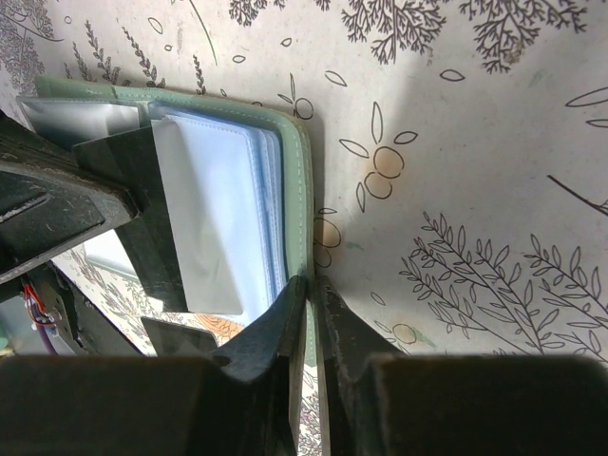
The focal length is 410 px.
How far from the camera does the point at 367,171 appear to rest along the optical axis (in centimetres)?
12.1

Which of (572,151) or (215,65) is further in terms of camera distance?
(215,65)

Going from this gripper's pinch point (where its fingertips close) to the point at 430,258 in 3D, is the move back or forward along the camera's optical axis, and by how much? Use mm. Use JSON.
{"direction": "back", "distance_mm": 30}

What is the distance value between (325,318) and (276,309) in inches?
0.52

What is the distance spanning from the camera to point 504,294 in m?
0.109

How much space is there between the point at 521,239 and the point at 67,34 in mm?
212

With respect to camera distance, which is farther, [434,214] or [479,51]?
[434,214]

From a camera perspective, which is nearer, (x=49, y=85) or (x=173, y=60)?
(x=173, y=60)

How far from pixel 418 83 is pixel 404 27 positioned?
0.53 inches

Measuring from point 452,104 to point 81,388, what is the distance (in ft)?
0.311

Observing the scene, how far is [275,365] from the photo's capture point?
0.231 ft

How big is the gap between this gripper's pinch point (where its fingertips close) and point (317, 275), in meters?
0.004

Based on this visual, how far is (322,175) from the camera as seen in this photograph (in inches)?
5.19

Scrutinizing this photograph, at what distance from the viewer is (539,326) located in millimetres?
106

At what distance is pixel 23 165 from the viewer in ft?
0.542

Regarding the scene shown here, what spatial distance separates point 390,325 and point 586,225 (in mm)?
69

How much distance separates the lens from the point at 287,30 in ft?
0.390

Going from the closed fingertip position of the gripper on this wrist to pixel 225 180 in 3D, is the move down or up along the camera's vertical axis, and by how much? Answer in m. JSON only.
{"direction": "up", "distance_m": 0.037}

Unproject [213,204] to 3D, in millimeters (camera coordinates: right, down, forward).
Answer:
(-35, -9, 160)

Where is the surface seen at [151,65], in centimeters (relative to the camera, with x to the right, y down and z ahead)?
(-6.0, -6.5, 16.4)

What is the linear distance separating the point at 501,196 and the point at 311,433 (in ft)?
0.259

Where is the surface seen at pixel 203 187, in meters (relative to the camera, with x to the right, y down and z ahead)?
(-0.039, -0.016, 0.159)

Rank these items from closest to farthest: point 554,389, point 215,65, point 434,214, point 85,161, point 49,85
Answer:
1. point 554,389
2. point 434,214
3. point 215,65
4. point 85,161
5. point 49,85

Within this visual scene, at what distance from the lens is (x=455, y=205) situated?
10.8 centimetres

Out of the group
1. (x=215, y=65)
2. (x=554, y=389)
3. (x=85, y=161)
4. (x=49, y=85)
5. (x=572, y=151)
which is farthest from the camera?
(x=49, y=85)

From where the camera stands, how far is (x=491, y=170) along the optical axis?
9.8 cm

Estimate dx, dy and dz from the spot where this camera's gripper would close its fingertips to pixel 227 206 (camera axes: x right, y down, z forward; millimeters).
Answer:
(-31, -28, 6)
